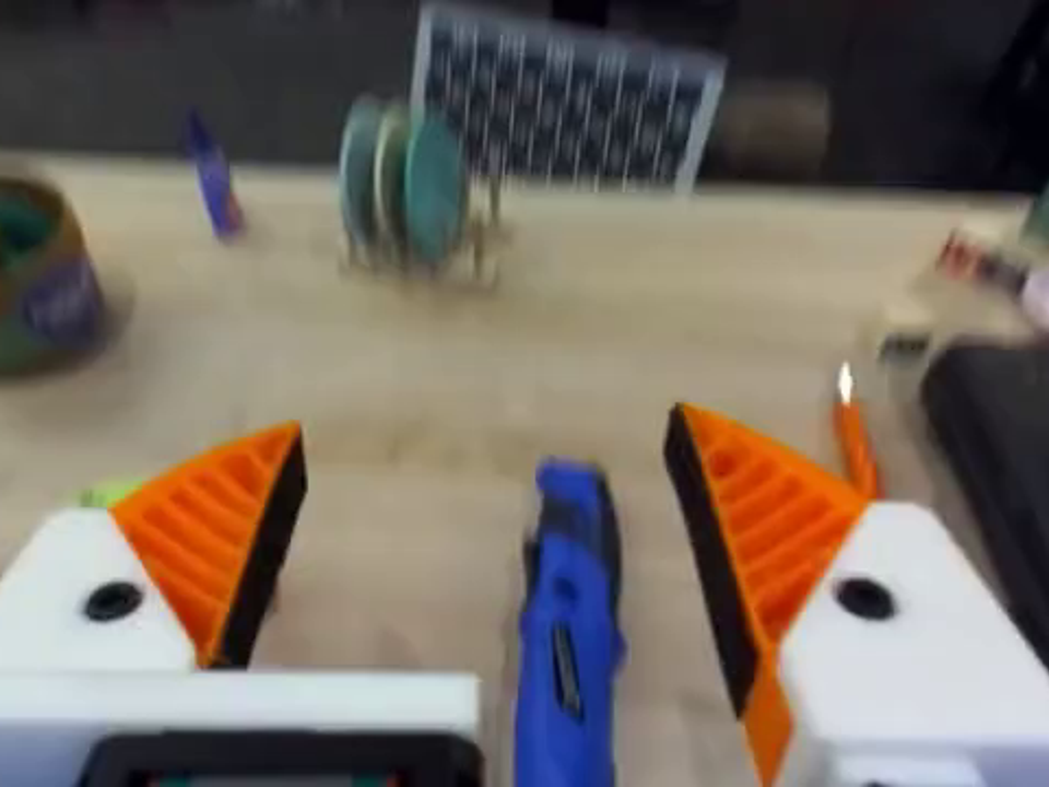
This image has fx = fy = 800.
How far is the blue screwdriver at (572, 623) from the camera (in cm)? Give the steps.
Actual size: about 5.3 cm
Opposite edges: (519, 621), (619, 626)
Size in the image = sqrt((619 - 519)^2 + (626 - 621)^2) = 100 px
Distance = focal length * actual size / size in the image = 800 * 5.3 / 100 = 42.4 cm
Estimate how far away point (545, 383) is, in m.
0.568
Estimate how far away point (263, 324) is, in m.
0.608
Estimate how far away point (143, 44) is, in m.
2.768
